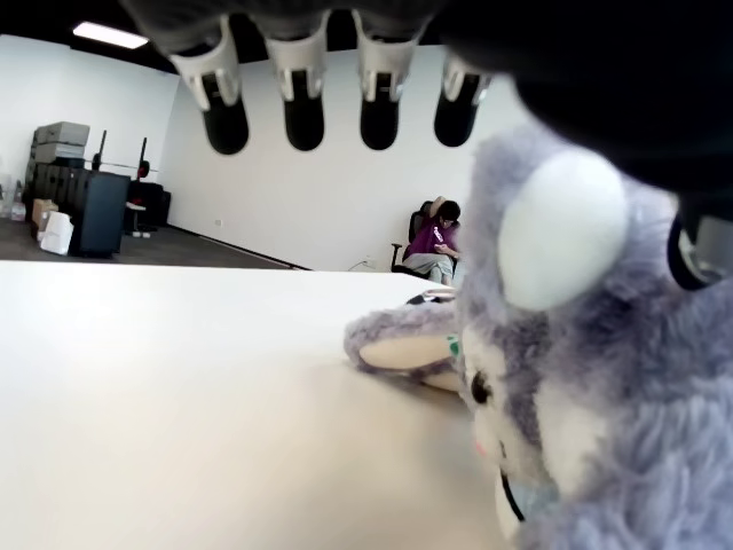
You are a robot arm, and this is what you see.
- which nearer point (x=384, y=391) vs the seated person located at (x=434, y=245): Point (x=384, y=391).
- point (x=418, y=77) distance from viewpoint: 425.6 centimetres.
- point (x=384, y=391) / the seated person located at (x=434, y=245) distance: 343.7 centimetres.
